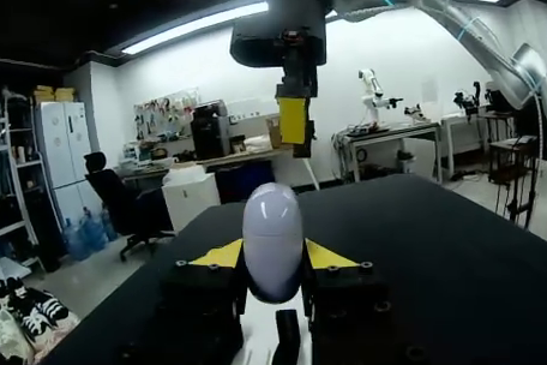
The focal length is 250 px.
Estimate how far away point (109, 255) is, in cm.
211.0
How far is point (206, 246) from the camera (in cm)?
49.6
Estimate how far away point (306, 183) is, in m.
3.212
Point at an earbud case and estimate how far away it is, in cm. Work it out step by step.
Location: (272, 226)
Opposite edges: (242, 243), (304, 243)
Apparent span = 304 - 242 = 62 px
True span ~ 2.3 cm
Depth = focal length * true span / apparent span = 250 * 2.3 / 62 = 9.3 cm
